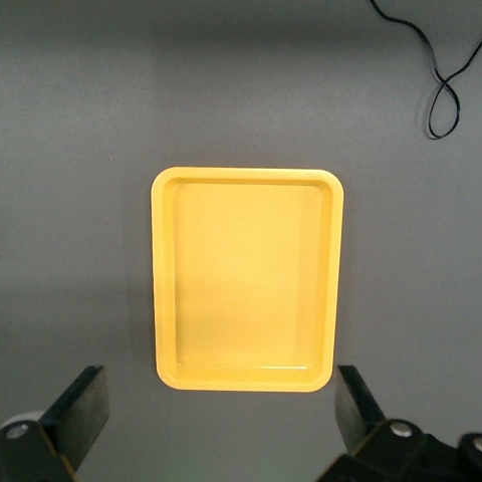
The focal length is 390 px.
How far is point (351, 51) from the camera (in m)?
0.525
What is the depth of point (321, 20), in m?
0.519
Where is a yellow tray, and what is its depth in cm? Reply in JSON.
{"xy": [247, 240], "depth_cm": 57.5}
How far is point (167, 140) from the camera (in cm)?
55.2
